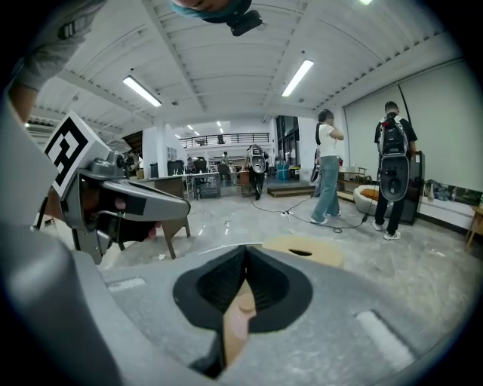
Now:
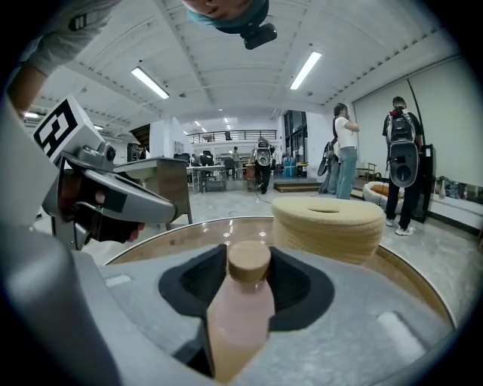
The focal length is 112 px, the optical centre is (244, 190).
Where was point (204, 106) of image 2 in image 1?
[196, 113]
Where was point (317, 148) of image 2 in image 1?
[309, 151]
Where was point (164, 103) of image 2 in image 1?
[157, 110]
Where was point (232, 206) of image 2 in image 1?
[227, 215]
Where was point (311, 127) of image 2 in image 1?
[303, 131]
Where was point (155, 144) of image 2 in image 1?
[148, 150]
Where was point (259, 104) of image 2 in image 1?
[252, 110]
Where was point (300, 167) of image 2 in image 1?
[293, 170]
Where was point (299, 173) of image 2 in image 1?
[292, 176]
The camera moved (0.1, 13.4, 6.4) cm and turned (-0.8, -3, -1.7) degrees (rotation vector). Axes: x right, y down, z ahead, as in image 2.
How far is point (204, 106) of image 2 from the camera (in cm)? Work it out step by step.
In image 1: (196, 113)
Lens distortion: too large to triangulate
Depth ≈ 319.4 cm
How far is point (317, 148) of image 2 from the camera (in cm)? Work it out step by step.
In image 1: (309, 151)
Lens distortion: too large to triangulate
Depth ≈ 413.1 cm
